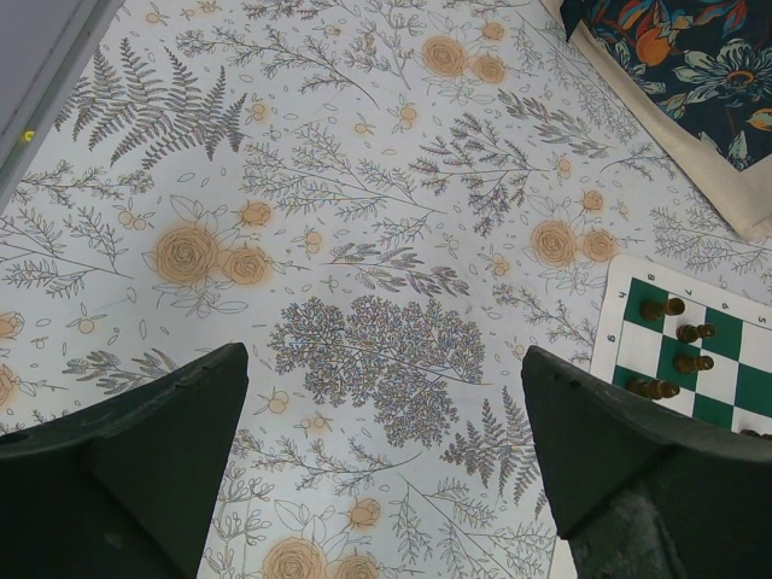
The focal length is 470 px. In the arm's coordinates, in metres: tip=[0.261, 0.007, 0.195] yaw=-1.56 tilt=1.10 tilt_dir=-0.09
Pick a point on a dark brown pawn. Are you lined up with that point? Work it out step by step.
Dark brown pawn: pixel (653, 310)
Going straight down, the gripper lands at: (334, 380)
Error right in the image: about 0.253 m
Error up in the image: about 0.058 m
Image right, in the arm's axes = (cos(yaw), sin(yaw)) = (cos(-1.56), sin(-1.56)) = (0.011, -1.000)
Image up, in the arm's axes = (-sin(yaw), cos(yaw)) = (1.000, 0.011)
Move = error right * image right + error up * image up = 0.253 * (0.011, -1.000) + 0.058 * (1.000, 0.011) = (0.061, -0.252) m
Goal = tip + move = (0.261, 0.007) + (0.061, -0.252) = (0.322, -0.245) m
Distance to move = sqrt(0.061^2 + (-0.252)^2) = 0.259 m
Lined up (within 0.02 m)? 0.259 >= 0.02, so no
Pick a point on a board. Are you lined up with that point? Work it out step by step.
Board: pixel (730, 397)
Going straight down, the gripper lands at: (334, 380)
Error right in the image: about 0.323 m
Error up in the image: about -0.009 m
Image right, in the arm's axes = (cos(yaw), sin(yaw)) = (cos(-1.56), sin(-1.56)) = (0.011, -1.000)
Image up, in the arm's axes = (-sin(yaw), cos(yaw)) = (1.000, 0.011)
Move = error right * image right + error up * image up = 0.323 * (0.011, -1.000) + (-0.009) * (1.000, 0.011) = (-0.005, -0.323) m
Goal = tip + move = (0.261, 0.007) + (-0.005, -0.323) = (0.256, -0.316) m
Distance to move = sqrt((-0.005)^2 + (-0.323)^2) = 0.323 m
Lined up (within 0.02 m)? 0.323 >= 0.02, so no
